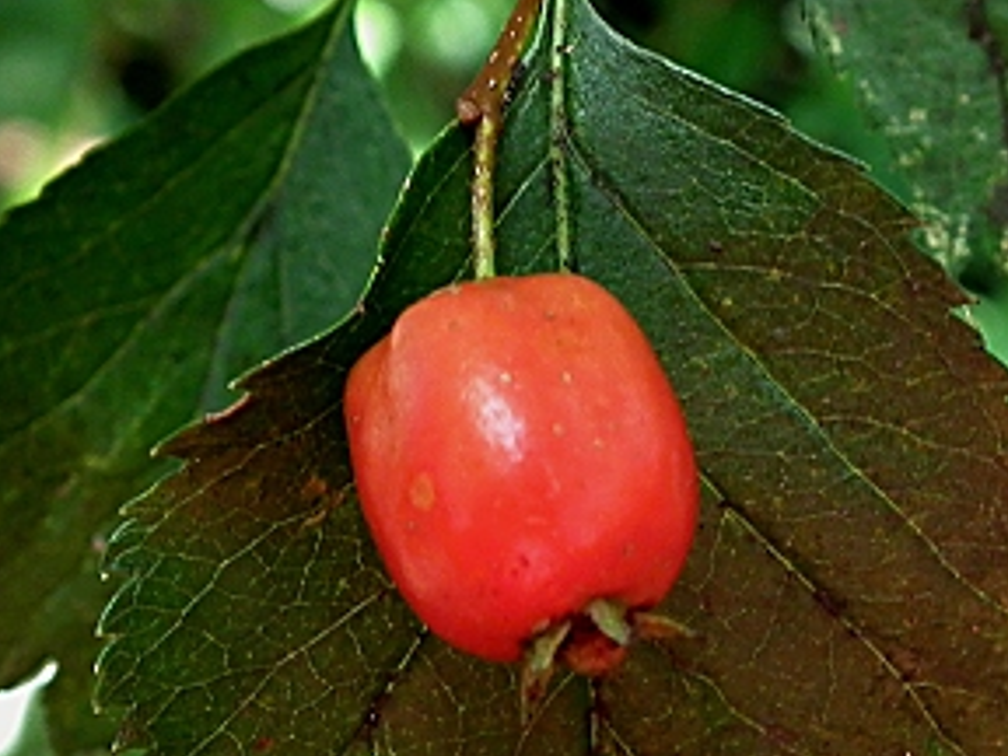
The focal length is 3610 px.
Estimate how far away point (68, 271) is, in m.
0.144
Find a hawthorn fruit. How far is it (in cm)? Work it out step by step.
Position in the image: (523, 470)
Opposite edges: (467, 285), (586, 673)
Size in pixels = sqrt((586 - 467)^2 + (673 - 285)^2) = 406 px
Real size: about 1.2 cm
Depth = focal length * real size / size in pixels = 3610 * 1.2 / 406 = 10.7 cm
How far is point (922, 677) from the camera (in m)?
0.120
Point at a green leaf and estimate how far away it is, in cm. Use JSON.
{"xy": [110, 341], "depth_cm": 14.5}
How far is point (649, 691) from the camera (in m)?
0.120
